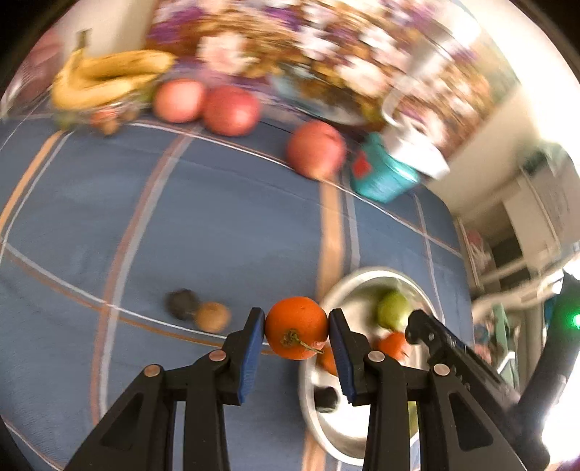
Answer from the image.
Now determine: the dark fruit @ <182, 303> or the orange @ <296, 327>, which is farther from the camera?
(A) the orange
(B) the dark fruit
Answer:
B
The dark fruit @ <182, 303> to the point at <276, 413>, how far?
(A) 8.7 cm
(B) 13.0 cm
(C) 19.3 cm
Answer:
B
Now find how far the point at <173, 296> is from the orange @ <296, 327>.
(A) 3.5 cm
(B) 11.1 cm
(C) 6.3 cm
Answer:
B
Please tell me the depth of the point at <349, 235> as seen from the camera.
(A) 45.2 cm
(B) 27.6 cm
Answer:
B
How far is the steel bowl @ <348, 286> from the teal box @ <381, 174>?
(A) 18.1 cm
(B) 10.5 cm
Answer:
A
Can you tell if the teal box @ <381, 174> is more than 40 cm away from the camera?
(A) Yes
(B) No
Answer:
B
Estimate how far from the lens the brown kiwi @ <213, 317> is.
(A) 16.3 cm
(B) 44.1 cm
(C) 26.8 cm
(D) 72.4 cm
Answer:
A
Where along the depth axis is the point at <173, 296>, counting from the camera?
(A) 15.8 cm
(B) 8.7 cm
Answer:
A
